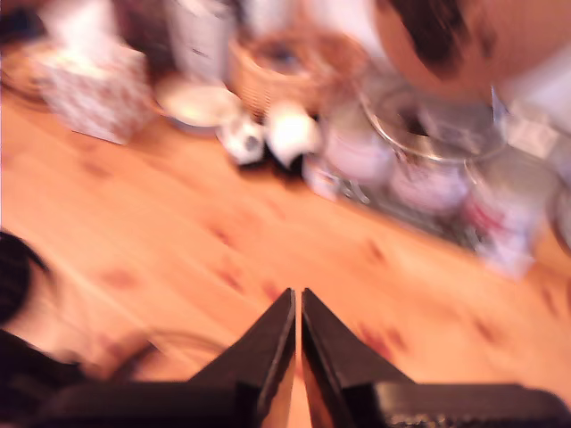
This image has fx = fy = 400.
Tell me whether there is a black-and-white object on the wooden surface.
Yes, a black-and-white object that looks like a panda figure sits on the wooden surface.
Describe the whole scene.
A blurry view shows a wooden tabletop with a patterned tissue box, a wicker basket, a small panda figure and a metal rack of containers along its far side. Dark gripper fingers reach in from the bottom, and some dark objects sit at the left edge. The middle of the table is mostly clear.
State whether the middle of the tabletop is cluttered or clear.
The middle of the tabletop is mostly clear.
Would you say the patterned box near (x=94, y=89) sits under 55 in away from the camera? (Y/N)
Y
